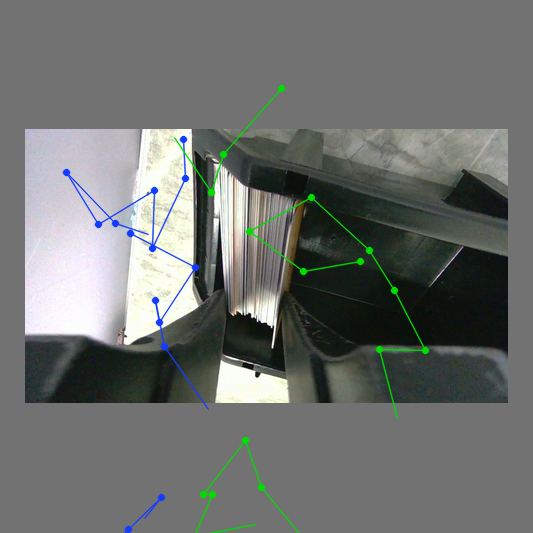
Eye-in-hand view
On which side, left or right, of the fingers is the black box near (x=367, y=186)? right
